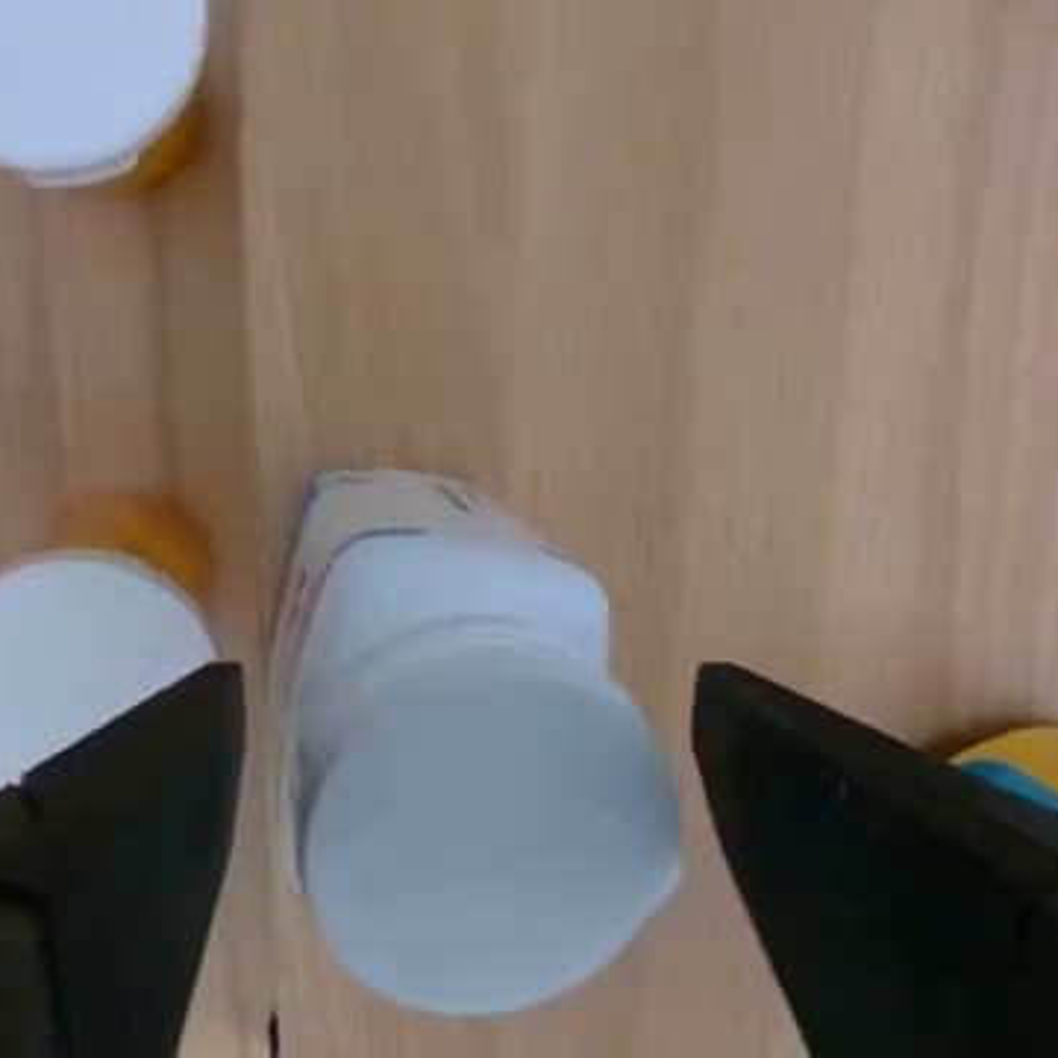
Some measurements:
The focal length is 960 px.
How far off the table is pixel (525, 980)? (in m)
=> 0.084 meters
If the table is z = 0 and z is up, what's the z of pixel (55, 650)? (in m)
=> 0.023 meters
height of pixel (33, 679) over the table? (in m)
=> 0.024 meters
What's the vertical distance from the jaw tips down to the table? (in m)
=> 0.067 meters
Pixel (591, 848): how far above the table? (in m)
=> 0.084 meters
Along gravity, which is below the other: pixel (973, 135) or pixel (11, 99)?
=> pixel (973, 135)
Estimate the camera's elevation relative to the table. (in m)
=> 0.166 meters
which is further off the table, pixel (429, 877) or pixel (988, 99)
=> pixel (429, 877)
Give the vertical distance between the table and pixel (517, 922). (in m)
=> 0.084 meters
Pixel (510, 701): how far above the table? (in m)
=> 0.083 meters
